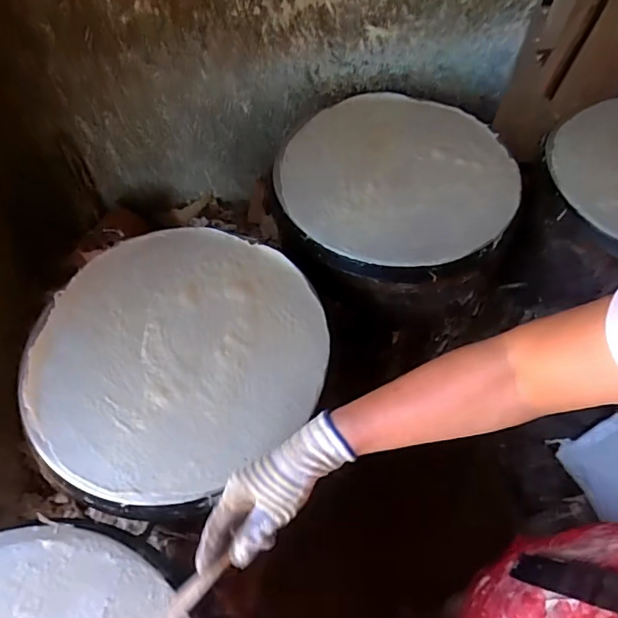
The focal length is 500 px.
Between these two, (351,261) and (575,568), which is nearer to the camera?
(575,568)

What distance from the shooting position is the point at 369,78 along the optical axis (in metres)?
0.985

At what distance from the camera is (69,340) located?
0.620 metres

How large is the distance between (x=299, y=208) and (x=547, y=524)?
0.831m

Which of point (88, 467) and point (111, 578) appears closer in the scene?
point (111, 578)

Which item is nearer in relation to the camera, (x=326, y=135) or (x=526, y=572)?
(x=526, y=572)

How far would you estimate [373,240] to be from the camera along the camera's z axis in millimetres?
715

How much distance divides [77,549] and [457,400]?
40.6 centimetres

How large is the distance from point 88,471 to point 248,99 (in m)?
0.749

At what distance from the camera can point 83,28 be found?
32.92 inches

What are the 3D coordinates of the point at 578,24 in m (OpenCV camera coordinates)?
(1.194, -1.262, 2.216)

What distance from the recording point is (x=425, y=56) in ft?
3.113

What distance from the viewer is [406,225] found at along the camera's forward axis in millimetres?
735

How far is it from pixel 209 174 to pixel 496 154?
621 mm

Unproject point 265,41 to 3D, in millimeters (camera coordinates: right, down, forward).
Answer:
(-78, -479, 893)

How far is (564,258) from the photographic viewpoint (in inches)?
32.59

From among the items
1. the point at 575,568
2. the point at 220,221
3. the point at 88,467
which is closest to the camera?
the point at 575,568

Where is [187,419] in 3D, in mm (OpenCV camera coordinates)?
(-138, 126, 566)

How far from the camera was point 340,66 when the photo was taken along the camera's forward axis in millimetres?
952

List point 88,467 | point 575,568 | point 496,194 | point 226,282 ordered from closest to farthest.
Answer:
point 575,568
point 88,467
point 226,282
point 496,194

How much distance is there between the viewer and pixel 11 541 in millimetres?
515

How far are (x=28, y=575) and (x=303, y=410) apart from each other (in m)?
0.319

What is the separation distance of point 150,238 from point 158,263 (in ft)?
0.178
